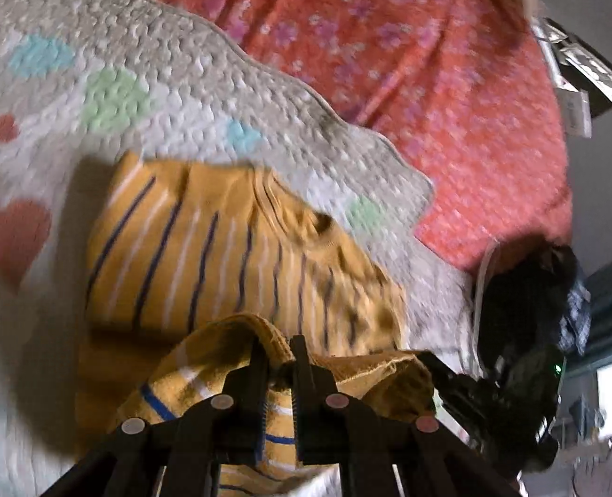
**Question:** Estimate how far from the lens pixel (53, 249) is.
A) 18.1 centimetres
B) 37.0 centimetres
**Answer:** A)

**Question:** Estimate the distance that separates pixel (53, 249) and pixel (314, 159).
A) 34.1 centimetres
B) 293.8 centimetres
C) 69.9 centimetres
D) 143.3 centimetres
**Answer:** A)

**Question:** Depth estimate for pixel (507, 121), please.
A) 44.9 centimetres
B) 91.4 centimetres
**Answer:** A)

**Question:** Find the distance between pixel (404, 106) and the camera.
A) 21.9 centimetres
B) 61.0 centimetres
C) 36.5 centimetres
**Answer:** C)

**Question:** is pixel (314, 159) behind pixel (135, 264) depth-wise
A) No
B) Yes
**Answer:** B)

